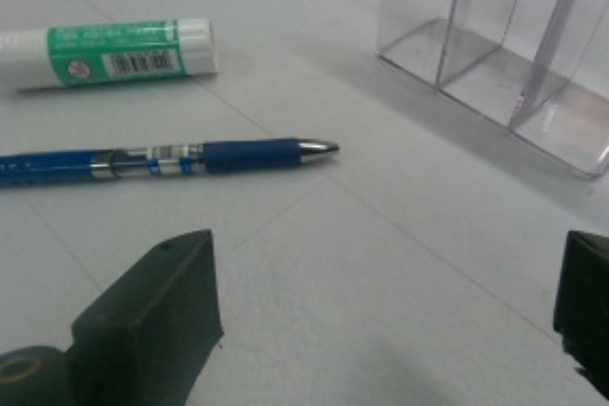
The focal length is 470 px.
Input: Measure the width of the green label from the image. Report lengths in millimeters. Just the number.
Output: 25
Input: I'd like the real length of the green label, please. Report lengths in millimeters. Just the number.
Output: 57
